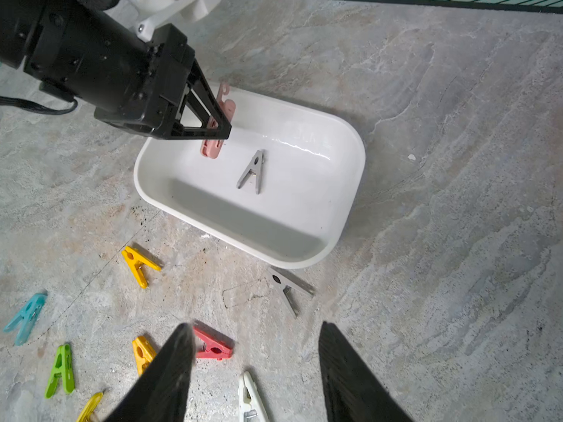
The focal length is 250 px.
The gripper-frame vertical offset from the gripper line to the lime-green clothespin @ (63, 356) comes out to 0.198 m down.
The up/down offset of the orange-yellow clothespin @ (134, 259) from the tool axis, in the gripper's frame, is 0.121 m down.
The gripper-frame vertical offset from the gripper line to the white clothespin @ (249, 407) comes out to 0.203 m down.
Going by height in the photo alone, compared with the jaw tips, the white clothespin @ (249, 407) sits lower.
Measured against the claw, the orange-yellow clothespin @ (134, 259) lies left.
